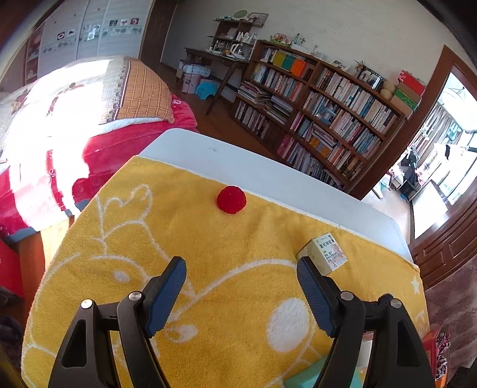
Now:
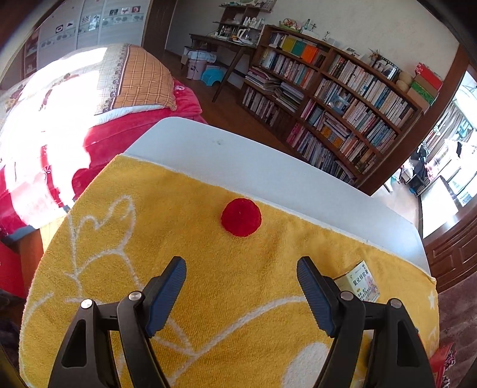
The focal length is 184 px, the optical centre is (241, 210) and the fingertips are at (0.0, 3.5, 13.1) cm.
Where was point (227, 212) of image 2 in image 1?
[220, 196]
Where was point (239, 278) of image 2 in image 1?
[230, 242]
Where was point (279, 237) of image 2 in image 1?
[260, 216]
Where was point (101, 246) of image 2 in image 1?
[126, 218]
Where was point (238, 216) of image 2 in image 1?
[229, 198]
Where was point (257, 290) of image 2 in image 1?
[244, 251]
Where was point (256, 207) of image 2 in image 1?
[242, 192]
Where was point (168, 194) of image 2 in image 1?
[176, 184]
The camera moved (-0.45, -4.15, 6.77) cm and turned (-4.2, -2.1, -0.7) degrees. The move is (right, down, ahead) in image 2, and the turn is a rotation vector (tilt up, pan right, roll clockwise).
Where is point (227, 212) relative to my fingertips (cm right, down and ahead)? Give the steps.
Match in image 1: (220, 196)
Lens distortion: small
With the camera's turn undone = (220, 196) rotated by (4.2, 2.1, 0.7) degrees = (227, 182)
Shift in y = 182 - 212 = -30 px
Pixels from centre = 182 - 210 = -28 px
Depth = (focal length · move down - pixels from centre · move ahead) / shift = (184 · (-4.15) - (-28) · 6.77) / (-30) = (-763.6 - (-189.56)) / (-30) = -574.04 / (-30) = 19.1 cm
Right of the camera = (x - centre x) · depth / focal length = (227 - 241) · 19.1 / 184 = -1.5 cm
Down from the camera = (y - centre y) · depth / focal length = (212 - 210) · 19.1 / 184 = 0.2 cm
Offset = (right, down, depth) - fingertips = (-1.5, 0.2, 19.1) - (0.0, 3.5, 13.1) = (-1.5, -3.3, 6.0) cm
Between the fingers? no
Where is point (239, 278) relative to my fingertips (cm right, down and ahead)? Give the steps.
Match in image 1: (230, 242)
Lens distortion: small
With the camera's turn undone = (230, 242) rotated by (4.2, 2.1, 0.7) degrees = (237, 228)
Shift in y = 228 - 278 = -50 px
Pixels from centre = 228 - 210 = 18 px
Depth = (focal length · move down - pixels from centre · move ahead) / shift = (184 · (-4.15) - 18 · 6.77) / (-50) = (-763.6 - 121.86) / (-50) = -885.46 / (-50) = 17.7 cm
Right of the camera ≈ -0.2 cm
Down from the camera ≈ 6.9 cm
Offset = (right, down, depth) - fingertips = (-0.2, 6.9, 17.7) - (0.0, 3.5, 13.1) = (-0.2, 3.4, 4.6) cm
Between the fingers? no
